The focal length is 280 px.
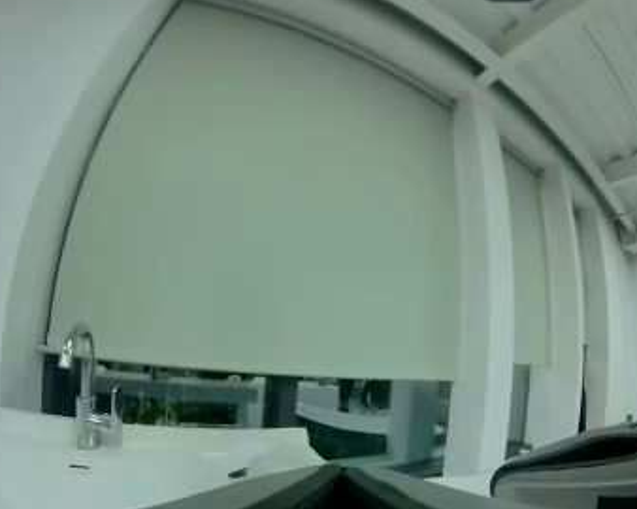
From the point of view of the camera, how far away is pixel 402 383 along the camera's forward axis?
1.430 metres

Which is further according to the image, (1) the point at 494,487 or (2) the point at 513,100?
(2) the point at 513,100

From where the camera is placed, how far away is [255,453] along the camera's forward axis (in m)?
0.519

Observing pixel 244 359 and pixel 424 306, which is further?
pixel 424 306

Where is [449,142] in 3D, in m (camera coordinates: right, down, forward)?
(0.706, -0.648, 1.506)

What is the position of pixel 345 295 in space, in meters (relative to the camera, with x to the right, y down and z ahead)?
(0.097, 0.142, 1.000)

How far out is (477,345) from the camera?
3.563 feet

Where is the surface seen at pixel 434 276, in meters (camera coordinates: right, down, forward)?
(0.507, 0.081, 1.194)

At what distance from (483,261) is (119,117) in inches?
60.53

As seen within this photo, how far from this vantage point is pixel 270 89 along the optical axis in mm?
1127

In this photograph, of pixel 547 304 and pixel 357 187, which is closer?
pixel 357 187

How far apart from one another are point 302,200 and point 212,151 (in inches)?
13.85

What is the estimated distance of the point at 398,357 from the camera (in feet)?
3.329

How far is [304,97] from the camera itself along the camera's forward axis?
1.183m

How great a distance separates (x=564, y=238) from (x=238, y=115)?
2154mm

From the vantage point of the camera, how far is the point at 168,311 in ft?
2.522

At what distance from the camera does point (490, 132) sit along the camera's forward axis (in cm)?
147.2

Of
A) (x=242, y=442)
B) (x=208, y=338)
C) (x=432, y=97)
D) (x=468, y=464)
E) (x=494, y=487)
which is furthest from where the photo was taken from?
(x=432, y=97)

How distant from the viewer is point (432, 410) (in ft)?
4.478

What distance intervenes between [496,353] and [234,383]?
4.126ft

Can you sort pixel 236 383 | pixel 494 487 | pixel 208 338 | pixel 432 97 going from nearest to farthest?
pixel 494 487 → pixel 208 338 → pixel 236 383 → pixel 432 97

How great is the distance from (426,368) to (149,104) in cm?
145.2

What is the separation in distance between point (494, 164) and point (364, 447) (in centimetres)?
179.7
